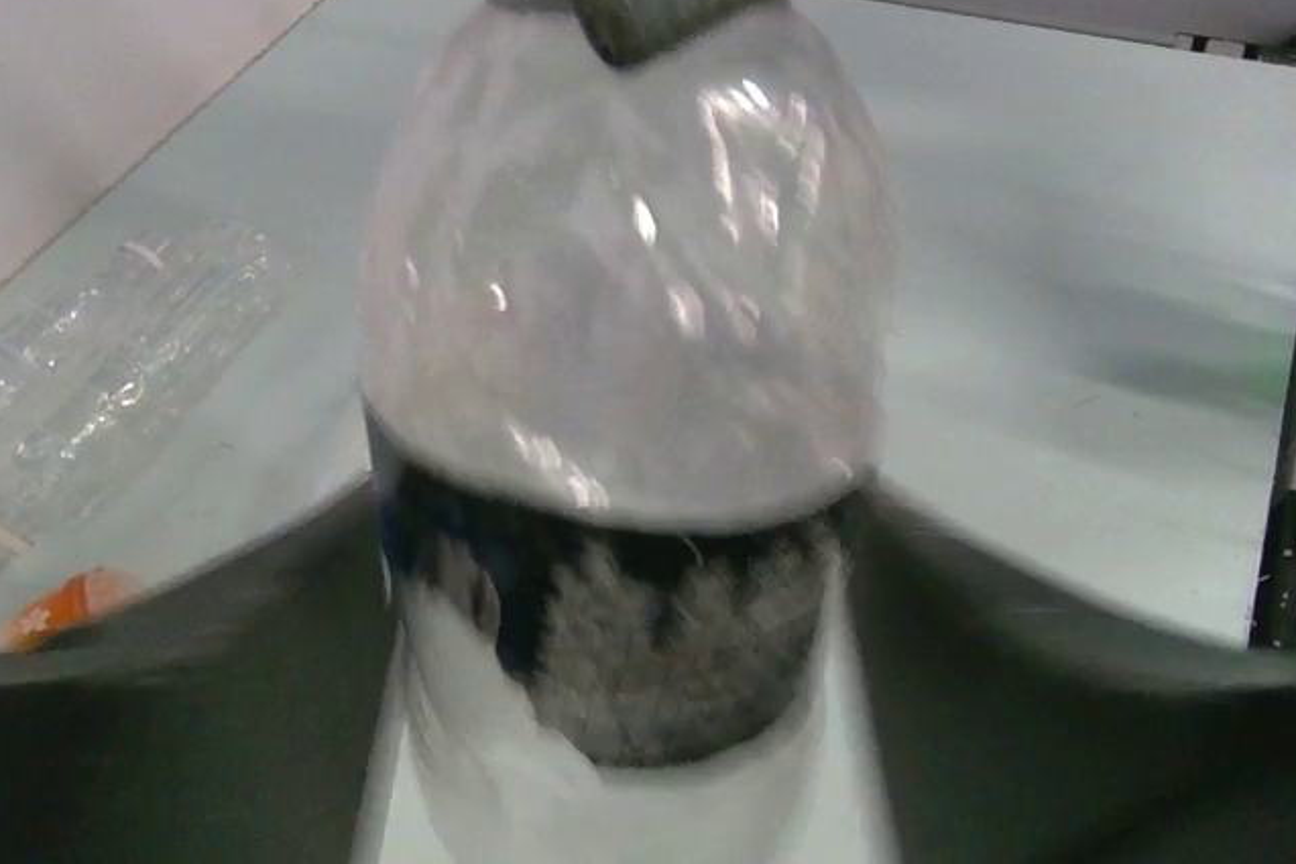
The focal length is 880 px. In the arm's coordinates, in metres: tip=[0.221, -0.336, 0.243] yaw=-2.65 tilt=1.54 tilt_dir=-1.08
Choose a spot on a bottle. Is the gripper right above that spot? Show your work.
Bottle: pixel (625, 279)
Going straight down, the gripper lands at: (713, 791)
Error right in the image ≈ 0.011 m (measured in the arm's xy plane; from this camera angle, the point appears left of the landing spot)
Error up in the image ≈ -0.025 m (measured in the arm's xy plane; from this camera angle, the point appears above the landing spot)
Image right, in the arm's axes = (cos(yaw), sin(yaw)) = (cos(-2.65), sin(-2.65)) = (-0.882, -0.472)
Image up, in the arm's axes = (-sin(yaw), cos(yaw)) = (0.472, -0.882)
Move = error right × image right + error up × image up = 0.011 × (-0.882, -0.472) + (-0.025) × (0.472, -0.882) = (-0.022, 0.017) m
Target = tip + move = (0.221, -0.336) + (-0.022, 0.017) = (0.199, -0.319) m
Distance to move = √((-0.022)² + 0.017²) = 0.028 m
Lined up (within 0.02 m)? 0.028 ≥ 0.02, so no
